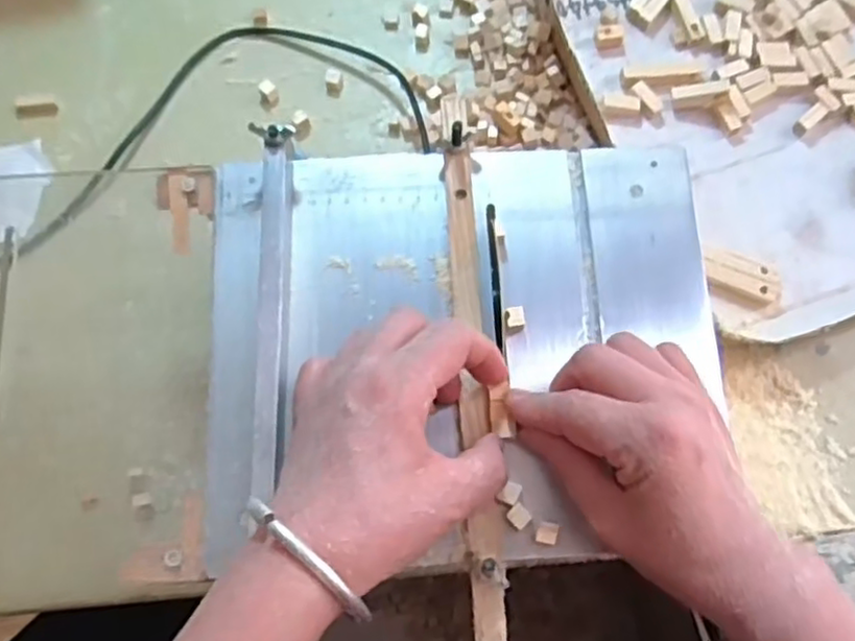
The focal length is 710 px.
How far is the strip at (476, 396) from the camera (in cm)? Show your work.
Opposite edges: (461, 125), (492, 640)
Physical size ≈ 26.7 cm
Size in pixels = √((492 - 461)² + (640 - 125)²) = 516 px
Distance from the camera = focal length · physical size / size in pixels = 710 · 26.7 / 516 = 36.7 cm
